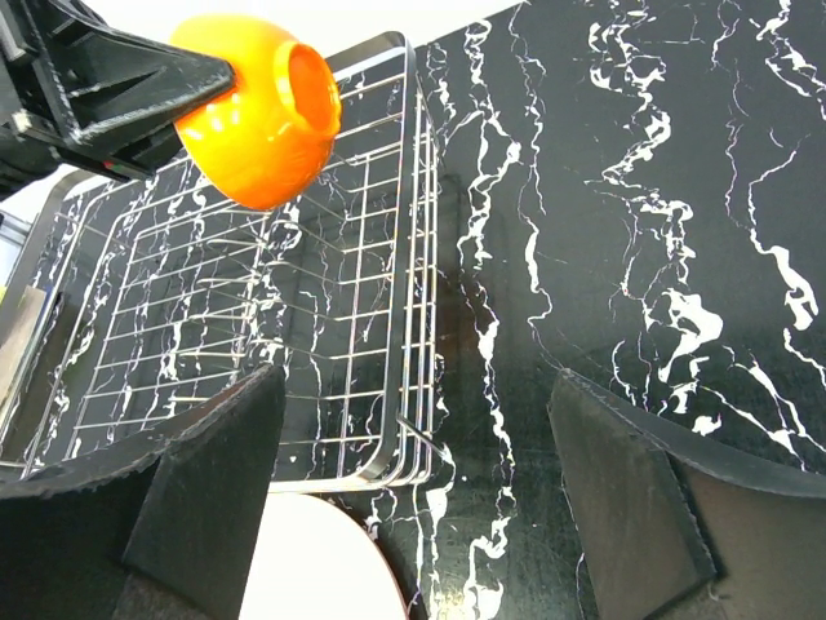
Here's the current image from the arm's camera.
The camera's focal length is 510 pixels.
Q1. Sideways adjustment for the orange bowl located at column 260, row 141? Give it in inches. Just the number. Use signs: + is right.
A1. -3.2

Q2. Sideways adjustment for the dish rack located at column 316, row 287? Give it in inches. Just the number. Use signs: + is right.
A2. -3.4

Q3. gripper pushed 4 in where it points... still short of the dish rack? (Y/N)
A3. Y

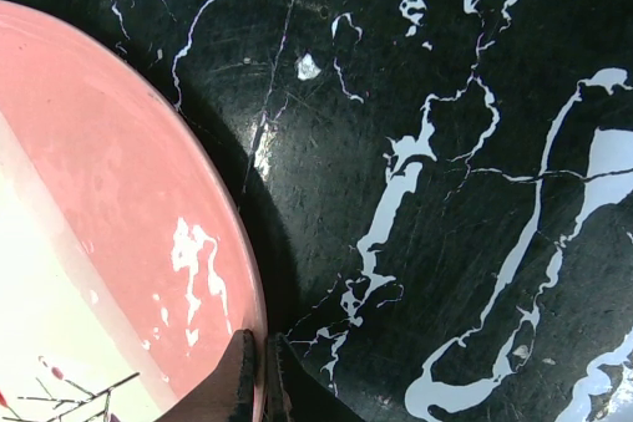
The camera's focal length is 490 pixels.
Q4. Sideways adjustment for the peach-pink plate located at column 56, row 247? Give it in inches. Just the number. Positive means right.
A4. -2.8

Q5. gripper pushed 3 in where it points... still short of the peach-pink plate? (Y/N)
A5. N

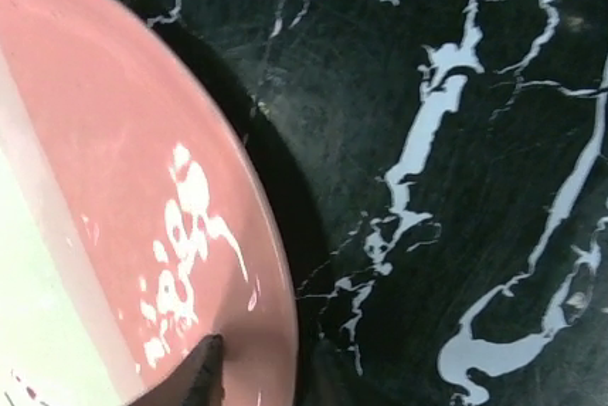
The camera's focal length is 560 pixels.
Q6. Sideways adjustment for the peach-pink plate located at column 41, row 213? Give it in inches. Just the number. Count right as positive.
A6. -2.6

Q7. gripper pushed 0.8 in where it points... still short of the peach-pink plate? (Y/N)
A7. Y

